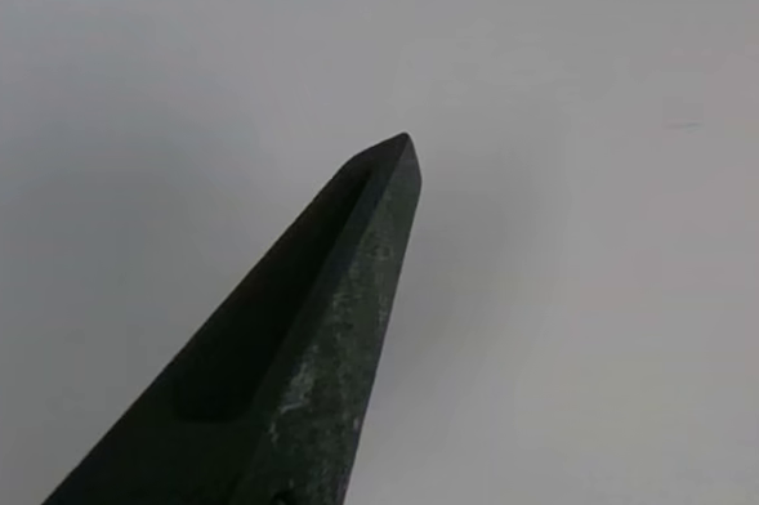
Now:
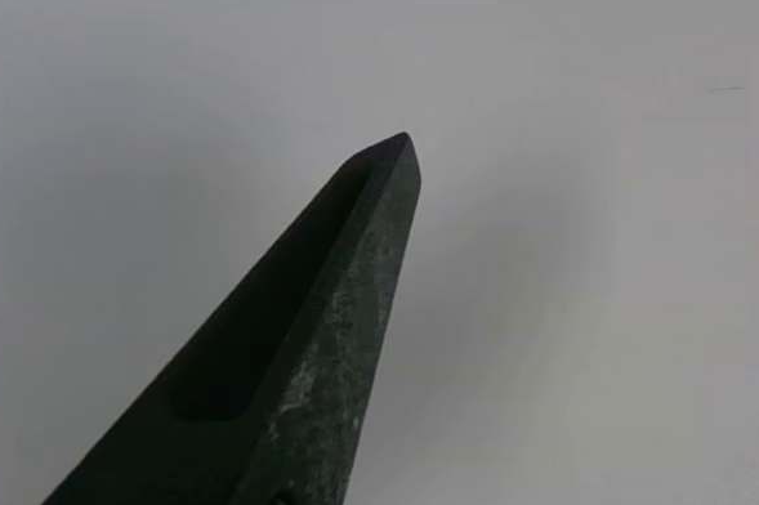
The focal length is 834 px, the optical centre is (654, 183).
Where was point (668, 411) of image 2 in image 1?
[638, 424]
